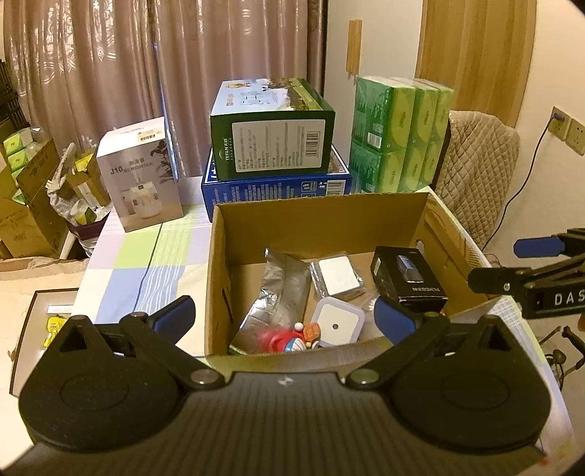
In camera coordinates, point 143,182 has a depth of 44.4 centimeters.
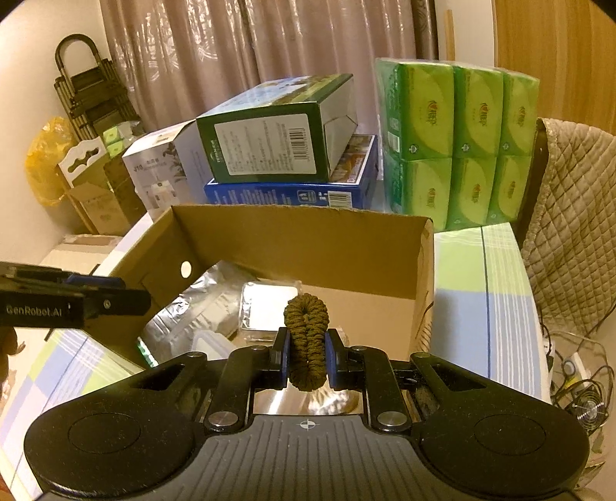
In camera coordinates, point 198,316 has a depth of 32.1 centimeters.
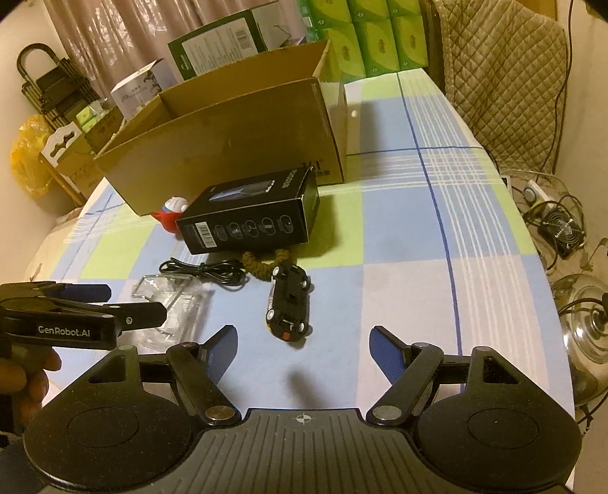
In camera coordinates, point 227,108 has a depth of 24.0 centimeters.
